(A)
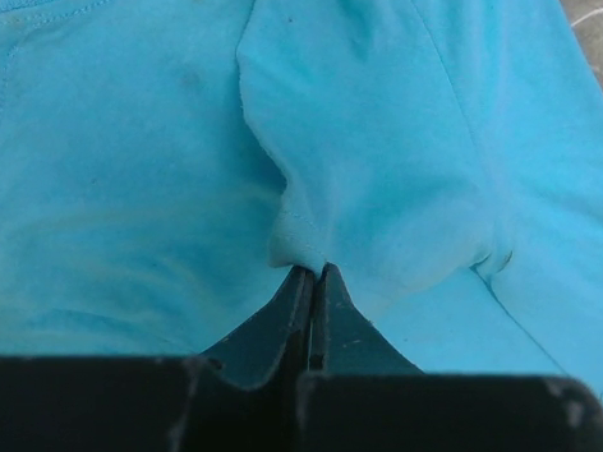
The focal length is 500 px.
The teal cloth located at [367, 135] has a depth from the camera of 8.4 inches.
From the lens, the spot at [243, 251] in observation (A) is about 9.5 inches away.
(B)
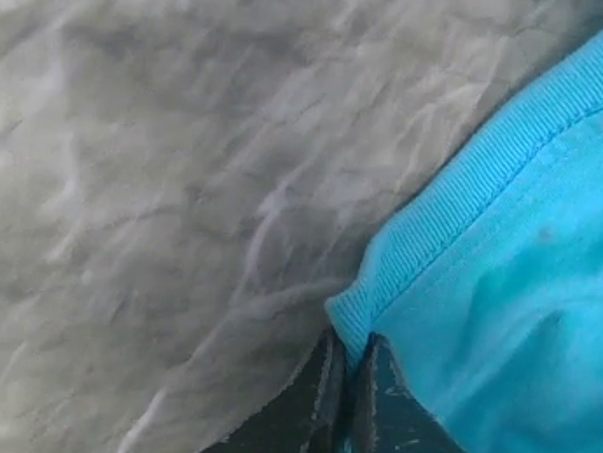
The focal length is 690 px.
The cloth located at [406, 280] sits 5.7 inches from the camera.
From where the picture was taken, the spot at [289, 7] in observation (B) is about 4.8 inches away.
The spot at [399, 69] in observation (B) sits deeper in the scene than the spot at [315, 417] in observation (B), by 1.5 inches.
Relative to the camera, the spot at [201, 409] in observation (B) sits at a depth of 5.8 inches.
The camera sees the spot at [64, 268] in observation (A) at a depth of 8.7 inches.
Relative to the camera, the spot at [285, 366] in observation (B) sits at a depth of 5.9 inches.
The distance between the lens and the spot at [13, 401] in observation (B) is 5.3 inches.
